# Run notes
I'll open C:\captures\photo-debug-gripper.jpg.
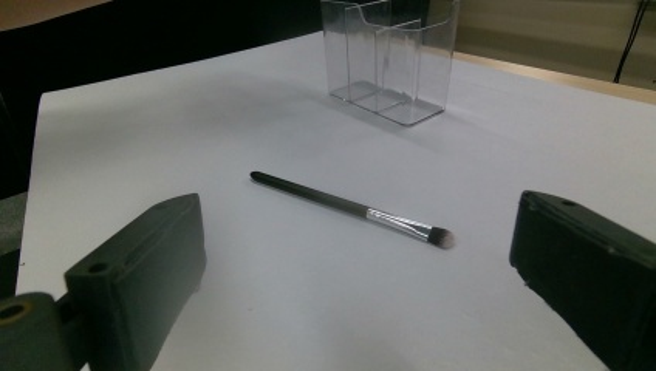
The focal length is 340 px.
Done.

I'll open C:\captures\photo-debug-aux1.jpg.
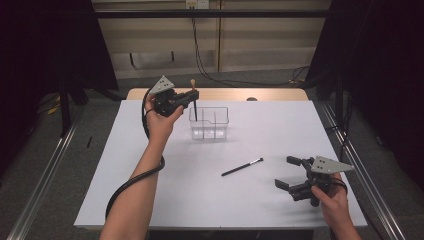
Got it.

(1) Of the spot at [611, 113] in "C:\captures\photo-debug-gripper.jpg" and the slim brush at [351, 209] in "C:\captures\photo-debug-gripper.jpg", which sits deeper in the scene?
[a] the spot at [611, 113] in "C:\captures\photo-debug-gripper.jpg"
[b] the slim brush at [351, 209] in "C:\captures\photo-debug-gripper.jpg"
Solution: [a]
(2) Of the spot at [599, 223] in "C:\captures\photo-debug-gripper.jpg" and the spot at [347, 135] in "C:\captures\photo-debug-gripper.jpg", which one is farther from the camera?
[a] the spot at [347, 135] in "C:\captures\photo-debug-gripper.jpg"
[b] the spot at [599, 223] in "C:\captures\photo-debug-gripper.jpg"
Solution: [a]
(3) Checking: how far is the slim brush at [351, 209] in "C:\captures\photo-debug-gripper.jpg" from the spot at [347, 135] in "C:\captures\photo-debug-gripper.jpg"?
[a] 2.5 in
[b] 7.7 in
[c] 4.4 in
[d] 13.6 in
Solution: [c]
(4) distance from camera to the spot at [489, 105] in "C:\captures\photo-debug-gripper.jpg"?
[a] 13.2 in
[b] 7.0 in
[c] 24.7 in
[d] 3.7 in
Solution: [a]
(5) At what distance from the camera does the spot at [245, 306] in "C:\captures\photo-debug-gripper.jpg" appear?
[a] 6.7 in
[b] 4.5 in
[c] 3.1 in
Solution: [a]
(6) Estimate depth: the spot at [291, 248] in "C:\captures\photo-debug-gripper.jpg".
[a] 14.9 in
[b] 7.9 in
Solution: [b]
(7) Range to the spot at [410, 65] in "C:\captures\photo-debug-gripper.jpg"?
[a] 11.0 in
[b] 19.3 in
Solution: [a]
